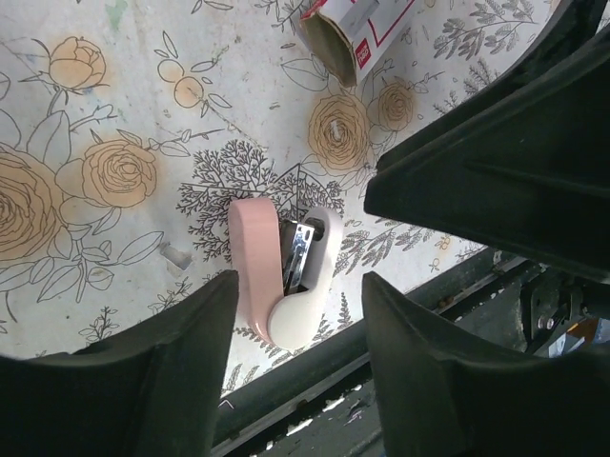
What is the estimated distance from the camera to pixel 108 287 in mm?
147

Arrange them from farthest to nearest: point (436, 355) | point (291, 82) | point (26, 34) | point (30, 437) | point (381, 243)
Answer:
point (381, 243) → point (291, 82) → point (26, 34) → point (436, 355) → point (30, 437)

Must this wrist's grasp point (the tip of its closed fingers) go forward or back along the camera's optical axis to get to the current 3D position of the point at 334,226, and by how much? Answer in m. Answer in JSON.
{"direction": "forward", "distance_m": 0.024}

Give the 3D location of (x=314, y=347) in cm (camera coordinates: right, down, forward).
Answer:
(0.4, 6.4, 20.7)

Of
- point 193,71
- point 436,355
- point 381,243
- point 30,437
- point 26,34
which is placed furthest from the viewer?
point 381,243

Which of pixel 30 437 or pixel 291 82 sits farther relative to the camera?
pixel 291 82

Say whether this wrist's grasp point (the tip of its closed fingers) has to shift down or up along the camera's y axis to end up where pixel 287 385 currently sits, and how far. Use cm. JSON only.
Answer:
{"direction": "down", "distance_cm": 6.5}

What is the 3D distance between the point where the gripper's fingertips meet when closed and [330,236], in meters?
0.031

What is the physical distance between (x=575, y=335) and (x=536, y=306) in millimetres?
123

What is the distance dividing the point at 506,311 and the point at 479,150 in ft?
0.763

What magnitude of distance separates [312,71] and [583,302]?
330 mm

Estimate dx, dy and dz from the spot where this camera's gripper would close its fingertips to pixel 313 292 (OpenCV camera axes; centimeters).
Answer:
(0.6, 0.8, 1.7)

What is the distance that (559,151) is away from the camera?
0.354 feet

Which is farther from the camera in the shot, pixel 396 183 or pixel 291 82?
pixel 291 82

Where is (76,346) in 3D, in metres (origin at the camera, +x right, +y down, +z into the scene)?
(-0.091, 0.044, 0.144)

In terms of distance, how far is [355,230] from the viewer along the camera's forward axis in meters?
0.207

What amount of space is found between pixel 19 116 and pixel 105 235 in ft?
0.159

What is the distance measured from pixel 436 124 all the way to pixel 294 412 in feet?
0.564

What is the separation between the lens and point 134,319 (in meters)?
0.154

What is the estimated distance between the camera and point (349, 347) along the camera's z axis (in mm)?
221

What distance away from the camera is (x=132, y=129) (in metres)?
0.142

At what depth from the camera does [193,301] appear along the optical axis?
0.109 m

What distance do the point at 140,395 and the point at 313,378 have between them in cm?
16.0

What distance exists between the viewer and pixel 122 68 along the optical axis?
0.449 feet

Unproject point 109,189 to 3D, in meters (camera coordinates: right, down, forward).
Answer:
(-0.076, -0.017, 0.141)

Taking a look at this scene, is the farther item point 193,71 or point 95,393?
point 193,71

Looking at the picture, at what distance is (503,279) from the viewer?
29.7cm
